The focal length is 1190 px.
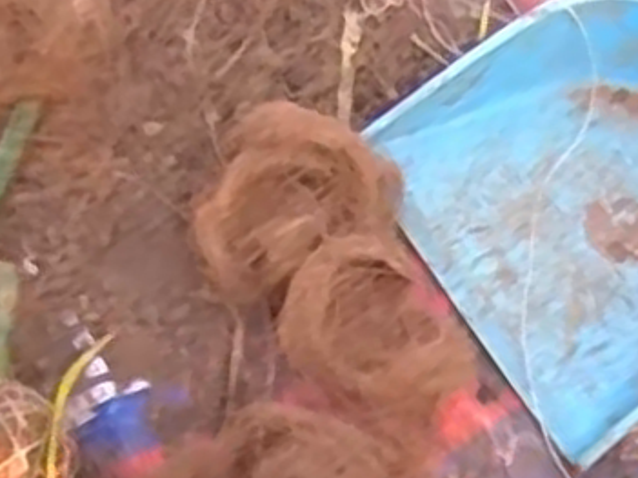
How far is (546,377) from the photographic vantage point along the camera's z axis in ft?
2.167

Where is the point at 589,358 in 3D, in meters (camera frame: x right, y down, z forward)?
(0.154, 0.069, 0.665)

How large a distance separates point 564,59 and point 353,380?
0.258 m

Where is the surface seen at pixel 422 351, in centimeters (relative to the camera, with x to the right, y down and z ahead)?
(5.4, 5.9, 62.0)

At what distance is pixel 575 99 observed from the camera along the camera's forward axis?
29.94 inches

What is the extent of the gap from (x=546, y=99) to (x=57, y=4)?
30.0cm

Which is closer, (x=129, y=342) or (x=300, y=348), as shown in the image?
(x=300, y=348)

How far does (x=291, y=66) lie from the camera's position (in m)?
0.753

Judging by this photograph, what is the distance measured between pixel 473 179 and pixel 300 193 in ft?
0.383

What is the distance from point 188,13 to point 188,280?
0.566 feet

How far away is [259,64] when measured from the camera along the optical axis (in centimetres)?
75.1

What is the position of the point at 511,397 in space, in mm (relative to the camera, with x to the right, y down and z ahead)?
(111, 91, 677)

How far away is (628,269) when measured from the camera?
0.697 meters

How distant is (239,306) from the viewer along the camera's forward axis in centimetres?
68.7

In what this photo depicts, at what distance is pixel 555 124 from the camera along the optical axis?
0.749 m

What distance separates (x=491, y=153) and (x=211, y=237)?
183mm

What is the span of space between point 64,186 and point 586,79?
33.2 centimetres

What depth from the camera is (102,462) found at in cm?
67.2

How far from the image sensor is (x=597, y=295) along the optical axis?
2.252 ft

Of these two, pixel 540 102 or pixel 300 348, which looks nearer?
pixel 300 348
